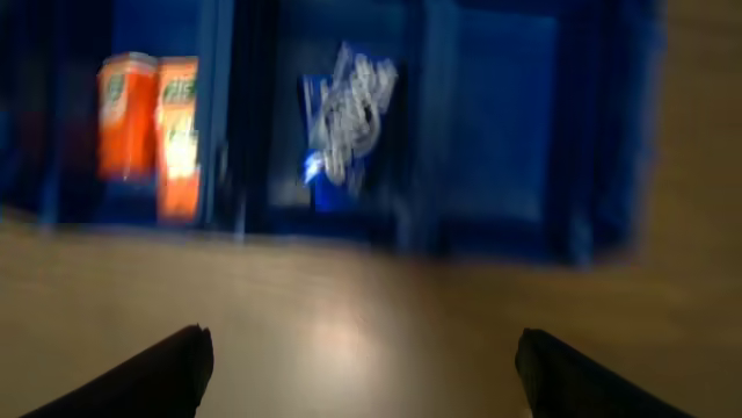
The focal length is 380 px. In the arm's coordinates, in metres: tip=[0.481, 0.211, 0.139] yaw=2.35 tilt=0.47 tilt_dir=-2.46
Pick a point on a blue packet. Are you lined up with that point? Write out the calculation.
Blue packet: pixel (346, 110)
Going straight down, the gripper lands at: (360, 251)
Gap right in the image ≈ -0.010 m
Gap up in the image ≈ 0.081 m
Image right, in the arm's axes = (cos(yaw), sin(yaw)) = (cos(2.35), sin(2.35)) = (-0.703, 0.711)
Image up, in the arm's axes = (-sin(yaw), cos(yaw)) = (-0.711, -0.703)
Move = gap right × image right + gap up × image up = -0.010 × (-0.703, 0.711) + 0.081 × (-0.711, -0.703) = (-0.051, -0.064) m
Target = tip + move = (0.481, 0.211) + (-0.051, -0.064) = (0.430, 0.147) m
Length of the move = √((-0.051)² + (-0.064)²) = 0.082 m
Lined up (within 0.02 m)? 0.082 ≥ 0.02, so no
